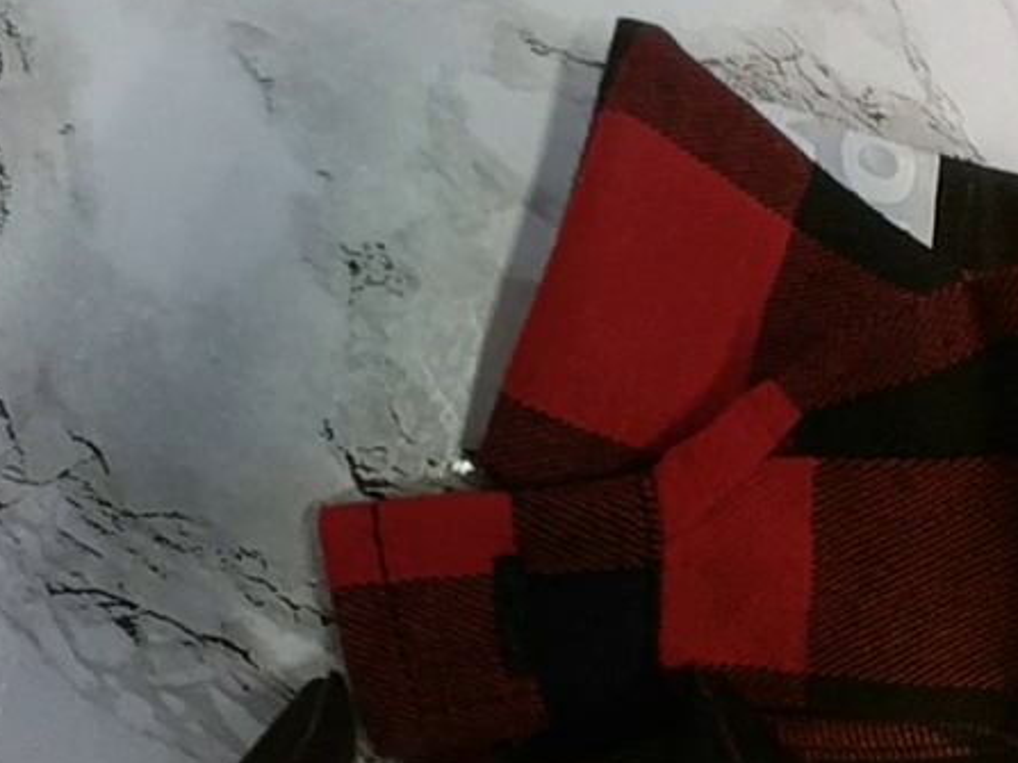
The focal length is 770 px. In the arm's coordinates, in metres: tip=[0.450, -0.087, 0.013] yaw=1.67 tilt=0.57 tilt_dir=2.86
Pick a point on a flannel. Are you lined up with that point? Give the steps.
Flannel: at (871, 481)
Spot straight below the gripper: (516, 715)
Error right in the image: about 0.044 m
Error up in the image: about 0.031 m
Image right, in the arm's axes = (cos(yaw), sin(yaw)) = (cos(1.67), sin(1.67)) = (-0.099, 0.995)
Image up, in the arm's axes = (-sin(yaw), cos(yaw)) = (-0.995, -0.099)
Move = error right * image right + error up * image up = 0.044 * (-0.099, 0.995) + 0.031 * (-0.995, -0.099) = (-0.035, 0.041) m
Goal = tip + move = (0.450, -0.087) + (-0.035, 0.041) = (0.415, -0.046) m
Distance to move = sqrt((-0.035)^2 + 0.041^2) = 0.054 m
Lined up (within 0.02 m)? 0.054 >= 0.02, so no
